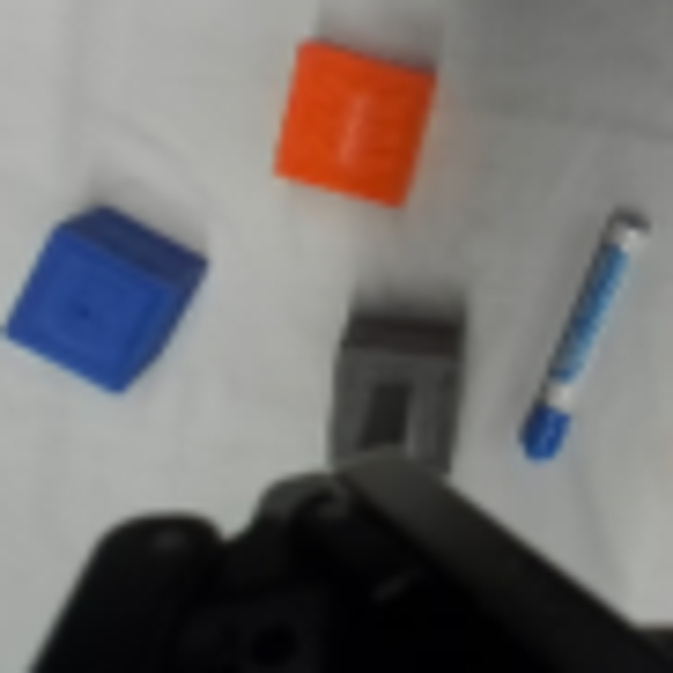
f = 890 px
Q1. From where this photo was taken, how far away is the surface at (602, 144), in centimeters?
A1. 39.5

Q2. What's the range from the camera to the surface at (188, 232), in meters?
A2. 0.431

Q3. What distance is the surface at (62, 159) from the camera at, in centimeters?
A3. 42.8

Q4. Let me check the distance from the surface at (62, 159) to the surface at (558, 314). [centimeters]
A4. 24.0

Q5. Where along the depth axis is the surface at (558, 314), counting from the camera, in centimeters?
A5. 42.1

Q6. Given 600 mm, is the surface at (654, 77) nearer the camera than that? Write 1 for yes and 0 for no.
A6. 1

